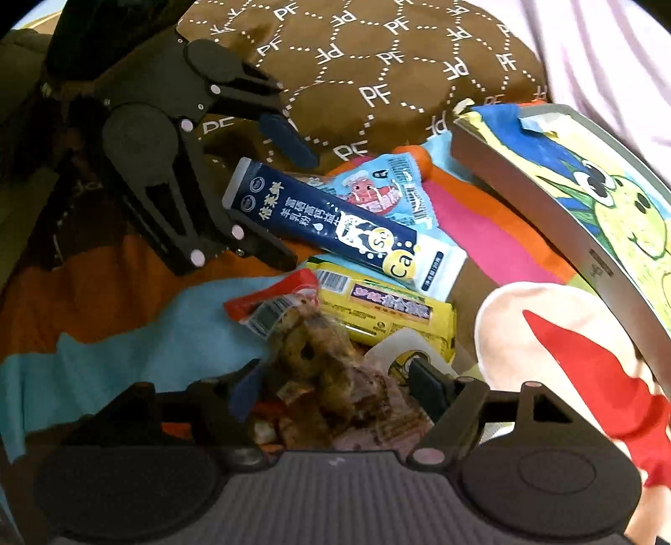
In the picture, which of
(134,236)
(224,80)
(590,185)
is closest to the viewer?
(224,80)

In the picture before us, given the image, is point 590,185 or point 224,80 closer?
point 224,80

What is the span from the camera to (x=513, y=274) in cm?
19.5

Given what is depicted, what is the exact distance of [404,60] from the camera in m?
0.261

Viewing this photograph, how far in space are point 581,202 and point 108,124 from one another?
13.97 inches

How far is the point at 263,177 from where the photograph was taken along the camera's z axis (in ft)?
0.675

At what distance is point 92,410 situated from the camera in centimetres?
12.2

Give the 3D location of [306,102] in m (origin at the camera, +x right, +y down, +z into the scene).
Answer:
(-0.029, -0.173, 0.245)

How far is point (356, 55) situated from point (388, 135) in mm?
125

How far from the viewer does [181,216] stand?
121 millimetres

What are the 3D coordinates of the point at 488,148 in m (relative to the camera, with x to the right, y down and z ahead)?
(0.118, -0.113, 0.205)

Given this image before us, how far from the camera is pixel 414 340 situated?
0.172 metres

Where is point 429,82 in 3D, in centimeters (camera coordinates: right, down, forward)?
(9.2, -21.3, 25.4)

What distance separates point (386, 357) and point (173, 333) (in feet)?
0.387

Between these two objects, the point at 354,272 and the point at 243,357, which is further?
the point at 354,272

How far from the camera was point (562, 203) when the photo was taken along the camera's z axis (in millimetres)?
217

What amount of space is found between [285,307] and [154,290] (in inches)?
3.54

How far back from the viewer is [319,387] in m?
0.128

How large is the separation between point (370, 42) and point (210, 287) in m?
0.328

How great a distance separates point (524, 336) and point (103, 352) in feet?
0.874

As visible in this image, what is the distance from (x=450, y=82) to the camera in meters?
0.253

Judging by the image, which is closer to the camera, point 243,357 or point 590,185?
point 243,357

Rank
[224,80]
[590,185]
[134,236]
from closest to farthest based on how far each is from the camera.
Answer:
[224,80] → [134,236] → [590,185]
